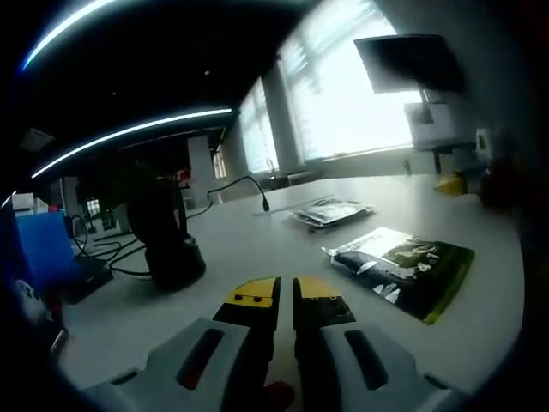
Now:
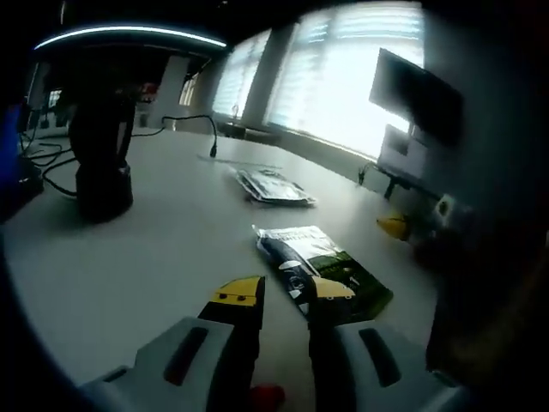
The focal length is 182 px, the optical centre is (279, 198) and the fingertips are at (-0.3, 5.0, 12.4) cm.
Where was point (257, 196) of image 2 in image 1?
[319, 224]
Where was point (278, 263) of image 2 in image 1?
[355, 269]
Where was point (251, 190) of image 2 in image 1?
[312, 221]
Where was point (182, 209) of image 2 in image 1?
[253, 258]
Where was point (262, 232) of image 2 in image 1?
[334, 251]
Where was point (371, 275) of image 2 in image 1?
[447, 244]
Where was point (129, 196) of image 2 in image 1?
[201, 261]
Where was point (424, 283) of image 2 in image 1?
[503, 226]
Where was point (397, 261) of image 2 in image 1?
[469, 218]
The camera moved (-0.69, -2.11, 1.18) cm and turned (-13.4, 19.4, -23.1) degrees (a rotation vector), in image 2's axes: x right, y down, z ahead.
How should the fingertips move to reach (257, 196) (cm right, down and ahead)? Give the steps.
Match in image 1: (319, 224)
Lens distortion: too large to triangulate
Depth by eye ≈ 31.2 cm
Right of the camera = (x − centre x) × depth / focal length = (257 − 279) × 31.2 / 182 = -3.8 cm
Down from the camera = (y − centre y) × depth / focal length = (196 − 198) × 31.2 / 182 = -0.3 cm
From the fingertips = (right, down, depth) − fingertips = (-3.8, -0.3, 31.2) − (-0.3, 5.0, 12.4) = (-3.5, -5.3, 18.8) cm
Between the fingers? no
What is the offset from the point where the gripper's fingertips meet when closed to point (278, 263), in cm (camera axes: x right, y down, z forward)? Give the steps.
Match in image 1: (355, 269)
Lens distortion: too large to triangulate
Depth by eye ≈ 17.6 cm
Right of the camera ≈ -0.1 cm
Down from the camera ≈ 6.5 cm
From the fingertips = (right, down, depth) − fingertips = (-0.1, 6.5, 17.6) − (-0.3, 5.0, 12.4) = (0.2, 1.5, 5.2) cm
Between the fingers? no
